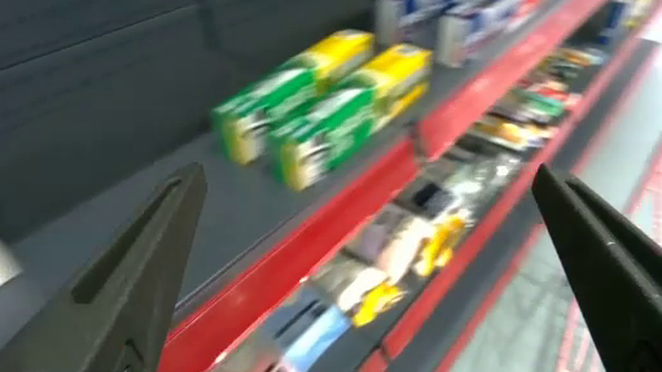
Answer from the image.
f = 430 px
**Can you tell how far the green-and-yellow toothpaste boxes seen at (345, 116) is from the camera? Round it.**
approximately 14 in

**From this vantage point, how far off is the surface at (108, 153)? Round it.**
approximately 17 in

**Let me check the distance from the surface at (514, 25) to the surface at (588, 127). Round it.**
approximately 53 in

